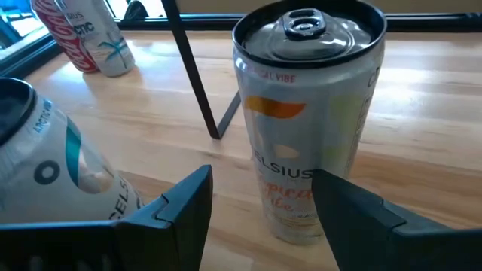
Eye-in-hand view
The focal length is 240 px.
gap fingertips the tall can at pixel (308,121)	3.2 cm
